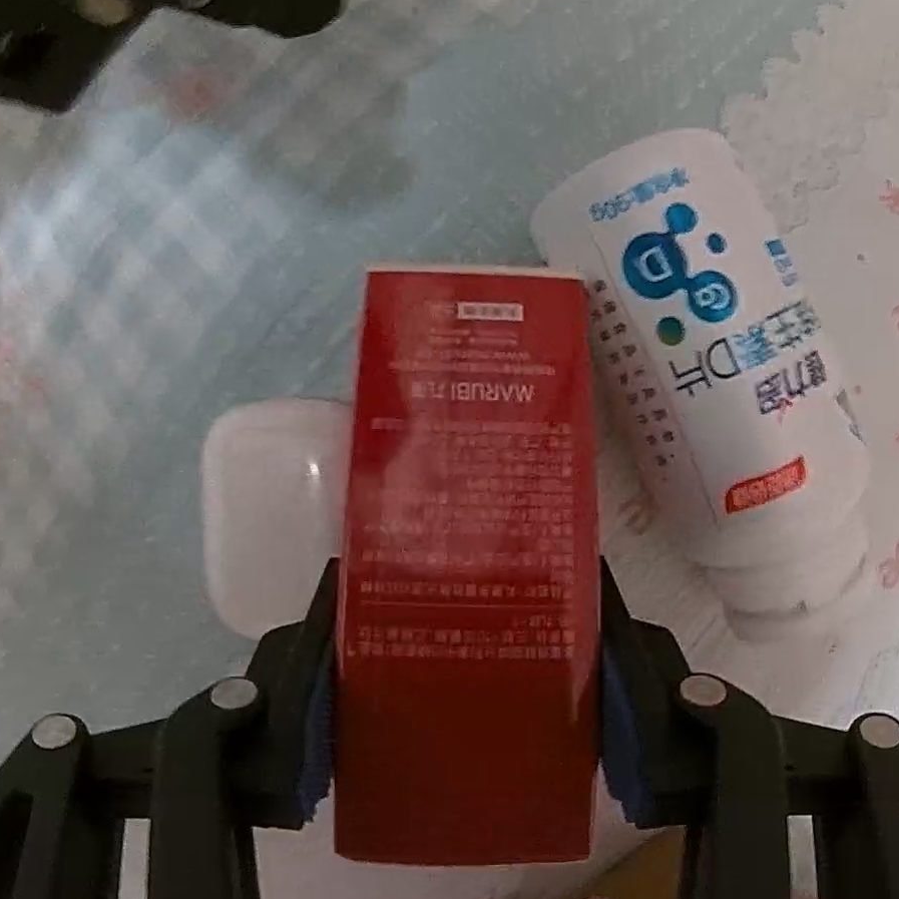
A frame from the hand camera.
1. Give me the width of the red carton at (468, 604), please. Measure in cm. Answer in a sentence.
The real-world width of the red carton at (468, 604) is close to 3.9 centimetres.
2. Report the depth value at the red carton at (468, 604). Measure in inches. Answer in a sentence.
The distance between the lens and the red carton at (468, 604) is 3.5 inches.
